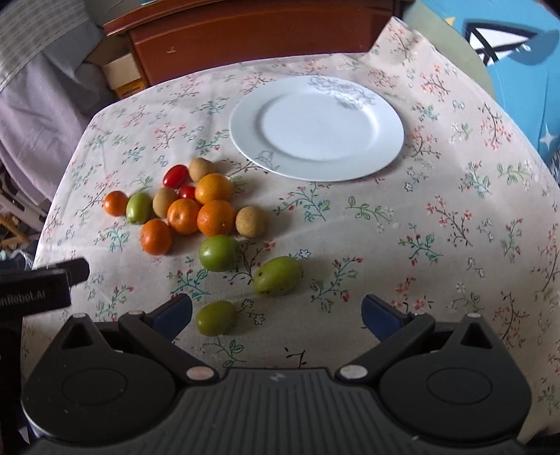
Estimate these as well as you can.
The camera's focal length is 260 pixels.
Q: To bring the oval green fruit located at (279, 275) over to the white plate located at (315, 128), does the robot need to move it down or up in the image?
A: Up.
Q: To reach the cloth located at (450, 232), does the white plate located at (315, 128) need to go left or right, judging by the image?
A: Right.
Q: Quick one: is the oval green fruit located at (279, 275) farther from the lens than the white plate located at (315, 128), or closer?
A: Closer.
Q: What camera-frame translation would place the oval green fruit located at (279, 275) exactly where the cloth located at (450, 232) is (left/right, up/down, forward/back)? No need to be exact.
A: 163 mm to the right / 31 mm up / 26 mm forward.
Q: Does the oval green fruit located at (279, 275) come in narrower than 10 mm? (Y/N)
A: N.
